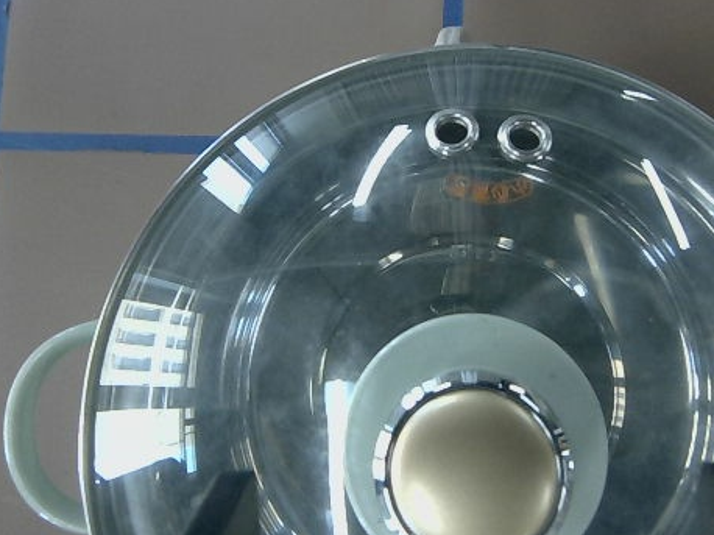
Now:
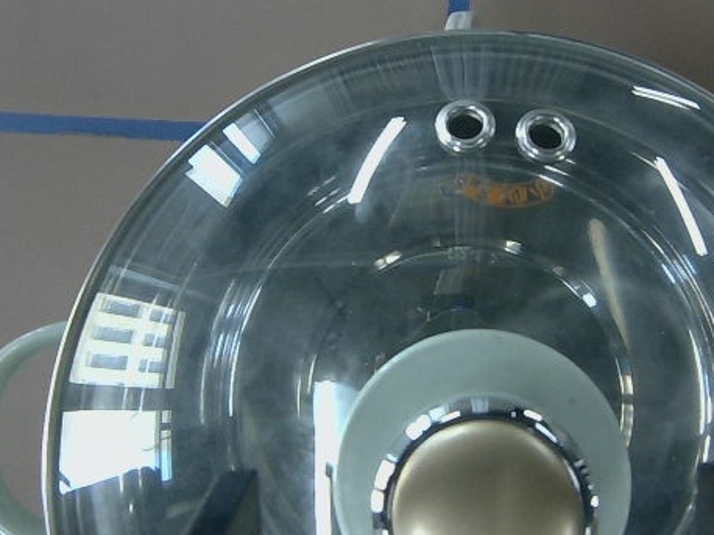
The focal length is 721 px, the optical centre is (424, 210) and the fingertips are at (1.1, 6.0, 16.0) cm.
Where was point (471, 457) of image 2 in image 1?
[460, 423]
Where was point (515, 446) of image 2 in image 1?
[500, 413]
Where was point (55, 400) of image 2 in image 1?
[87, 401]
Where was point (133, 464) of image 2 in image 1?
[160, 455]
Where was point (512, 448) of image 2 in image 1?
[497, 415]
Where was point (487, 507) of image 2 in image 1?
[475, 467]
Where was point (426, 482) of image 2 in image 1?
[420, 445]
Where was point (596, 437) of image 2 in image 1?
[574, 408]
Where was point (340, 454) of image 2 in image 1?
[346, 429]
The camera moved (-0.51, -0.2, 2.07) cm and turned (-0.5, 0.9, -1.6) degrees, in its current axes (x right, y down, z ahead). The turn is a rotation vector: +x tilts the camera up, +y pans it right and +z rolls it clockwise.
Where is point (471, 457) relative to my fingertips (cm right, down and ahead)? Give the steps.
In image 1: (460, 423)
Lens distortion: small
With the camera's turn undone = (460, 423) rotated by (0.5, -0.9, 1.6) degrees = (443, 417)
Parallax in y = 417 - 457 = -40 px
Pixels from centre = 417 - 210 = 207 px
Depth = (focal length * move down - pixels from centre * move ahead) / parallax = (721 * (-0.2) - 207 * 2.07) / (-40) = (-144.2 - 428.49) / (-40) = -572.69 / (-40) = 14.3 cm
Right of the camera = (x - centre x) * depth / focal length = (471 - 424) * 14.3 / 721 = 0.9 cm
Down from the camera = (y - centre y) * depth / focal length = (457 - 210) * 14.3 / 721 = 4.9 cm
Offset = (right, down, depth) - fingertips = (0.9, 4.9, 14.3) - (1.1, 6.0, 16.0) = (-0.2, -1.1, -1.7) cm
Is that point where the fingertips would close? maybe
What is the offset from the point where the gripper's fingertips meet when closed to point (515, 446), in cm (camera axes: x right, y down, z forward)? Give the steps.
In image 1: (500, 413)
Lens distortion: small
With the camera's turn undone = (500, 413) rotated by (0.5, -0.9, 1.6) degrees = (483, 408)
Parallax in y = 408 - 446 = -38 px
Pixels from centre = 408 - 210 = 198 px
Depth = (focal length * move down - pixels from centre * move ahead) / parallax = (721 * (-0.2) - 198 * 2.07) / (-38) = (-144.2 - 409.86) / (-38) = -554.06 / (-38) = 14.6 cm
Right of the camera = (x - centre x) * depth / focal length = (515 - 424) * 14.6 / 721 = 1.8 cm
Down from the camera = (y - centre y) * depth / focal length = (446 - 210) * 14.6 / 721 = 4.8 cm
Offset = (right, down, depth) - fingertips = (1.8, 4.8, 14.6) - (1.1, 6.0, 16.0) = (0.7, -1.2, -1.4) cm
Is that point where the fingertips would close? maybe
